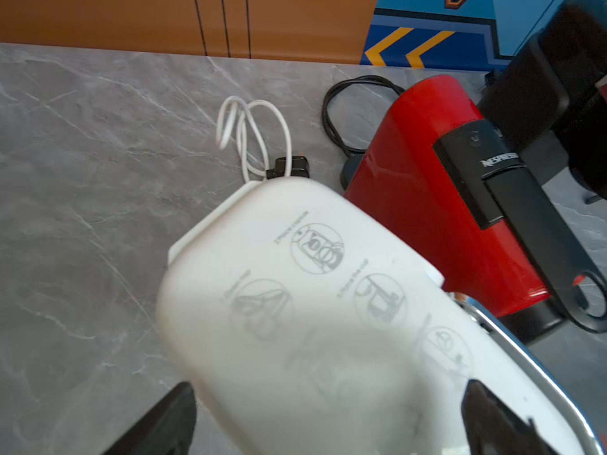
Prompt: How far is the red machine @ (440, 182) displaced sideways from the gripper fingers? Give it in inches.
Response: Right 3.4 inches

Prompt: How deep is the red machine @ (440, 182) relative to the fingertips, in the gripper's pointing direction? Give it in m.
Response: 0.163 metres

